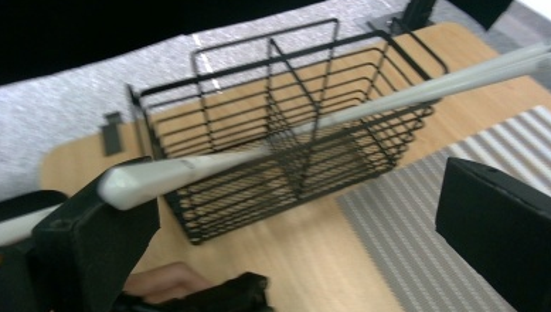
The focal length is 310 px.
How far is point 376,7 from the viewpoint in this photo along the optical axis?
1574 millimetres

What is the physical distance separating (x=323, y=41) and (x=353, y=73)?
110.1 cm

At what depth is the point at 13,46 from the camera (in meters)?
0.883

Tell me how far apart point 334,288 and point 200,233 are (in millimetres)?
125

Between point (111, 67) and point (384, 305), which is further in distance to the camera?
point (111, 67)

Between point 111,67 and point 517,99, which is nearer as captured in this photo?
point 517,99

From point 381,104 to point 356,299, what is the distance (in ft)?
0.534

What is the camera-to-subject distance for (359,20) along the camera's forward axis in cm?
151.5

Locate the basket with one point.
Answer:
(288, 139)

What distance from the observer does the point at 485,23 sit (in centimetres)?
119.4

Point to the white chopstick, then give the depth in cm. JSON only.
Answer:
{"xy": [337, 119], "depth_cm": 25.3}

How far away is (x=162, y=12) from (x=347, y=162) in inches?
37.55

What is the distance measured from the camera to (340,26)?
1.489m

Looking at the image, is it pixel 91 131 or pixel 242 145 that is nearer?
pixel 242 145

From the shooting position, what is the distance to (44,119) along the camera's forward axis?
1.141 meters

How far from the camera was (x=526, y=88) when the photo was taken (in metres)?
0.401

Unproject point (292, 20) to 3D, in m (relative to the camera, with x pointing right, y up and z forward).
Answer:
(0.083, 0.664, 1.499)

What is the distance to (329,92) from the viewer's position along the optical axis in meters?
0.389

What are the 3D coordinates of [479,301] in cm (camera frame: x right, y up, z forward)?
(17.1, -12.2, 26.2)
